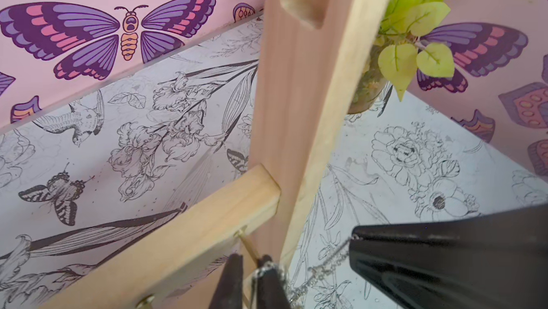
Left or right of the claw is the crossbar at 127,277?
left
